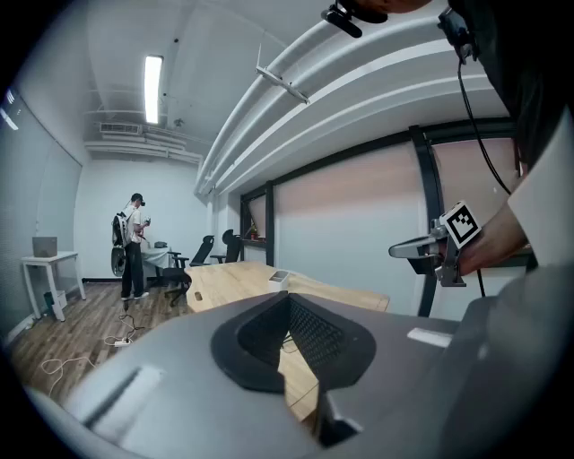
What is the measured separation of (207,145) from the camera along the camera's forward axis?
102.34 inches

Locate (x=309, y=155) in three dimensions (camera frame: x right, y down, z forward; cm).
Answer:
(23.7, -70.2, 122.5)

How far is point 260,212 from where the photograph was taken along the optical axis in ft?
7.548

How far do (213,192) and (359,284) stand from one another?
10.380 feet

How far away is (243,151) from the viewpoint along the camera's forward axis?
1432 millimetres

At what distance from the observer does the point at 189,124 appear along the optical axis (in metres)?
1.860

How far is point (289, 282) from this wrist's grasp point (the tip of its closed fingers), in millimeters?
829

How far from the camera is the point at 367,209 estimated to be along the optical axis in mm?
1012

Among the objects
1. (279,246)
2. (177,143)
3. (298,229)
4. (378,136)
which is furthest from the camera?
(177,143)

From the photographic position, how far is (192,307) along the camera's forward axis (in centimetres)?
49.9

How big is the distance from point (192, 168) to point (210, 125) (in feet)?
3.955

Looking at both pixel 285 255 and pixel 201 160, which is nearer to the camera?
pixel 285 255

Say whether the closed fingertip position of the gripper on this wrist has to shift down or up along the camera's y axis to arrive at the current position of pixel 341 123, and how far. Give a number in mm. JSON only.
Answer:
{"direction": "up", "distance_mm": 800}

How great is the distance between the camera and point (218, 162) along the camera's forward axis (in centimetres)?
203.1

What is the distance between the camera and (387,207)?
0.889m

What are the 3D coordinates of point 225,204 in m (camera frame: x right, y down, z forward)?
(-1.166, -0.432, 2.487)

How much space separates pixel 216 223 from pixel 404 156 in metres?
3.274

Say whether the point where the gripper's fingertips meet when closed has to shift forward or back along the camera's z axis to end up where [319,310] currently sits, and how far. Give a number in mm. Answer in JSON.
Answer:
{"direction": "back", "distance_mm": 31}

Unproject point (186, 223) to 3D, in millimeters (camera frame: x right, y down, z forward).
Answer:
(-2255, -76, 2671)

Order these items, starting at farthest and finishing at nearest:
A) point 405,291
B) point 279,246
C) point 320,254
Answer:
point 279,246, point 320,254, point 405,291

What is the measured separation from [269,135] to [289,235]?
1147mm

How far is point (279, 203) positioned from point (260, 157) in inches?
25.61

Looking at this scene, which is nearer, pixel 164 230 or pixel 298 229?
pixel 298 229

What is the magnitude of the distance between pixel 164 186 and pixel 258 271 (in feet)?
9.816

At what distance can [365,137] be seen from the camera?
2.899ft

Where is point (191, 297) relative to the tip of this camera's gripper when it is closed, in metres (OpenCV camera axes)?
(-0.515, 0.326, 0.485)

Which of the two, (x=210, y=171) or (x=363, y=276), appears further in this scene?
(x=210, y=171)
